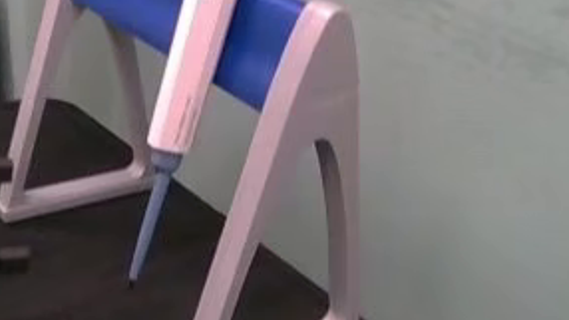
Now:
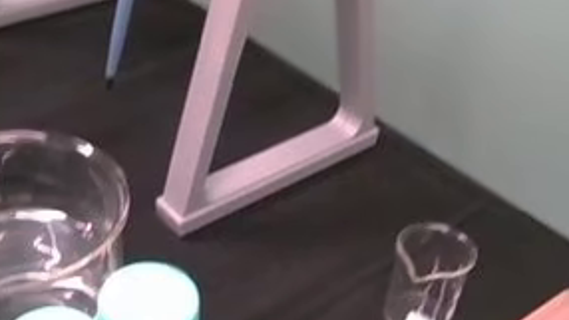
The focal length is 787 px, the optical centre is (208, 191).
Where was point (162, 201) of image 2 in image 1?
out of view
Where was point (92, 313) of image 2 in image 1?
out of view
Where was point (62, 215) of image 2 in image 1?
out of view
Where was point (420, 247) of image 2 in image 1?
out of view
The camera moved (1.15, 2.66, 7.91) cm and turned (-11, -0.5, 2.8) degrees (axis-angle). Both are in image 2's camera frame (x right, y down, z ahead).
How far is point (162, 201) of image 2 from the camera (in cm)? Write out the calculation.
Match in image 1: out of view, so can't triangulate
Depth ≈ 46.5 cm
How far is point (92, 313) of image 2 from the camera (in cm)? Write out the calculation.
Match in image 1: out of view, so can't triangulate
Depth ≈ 28.7 cm
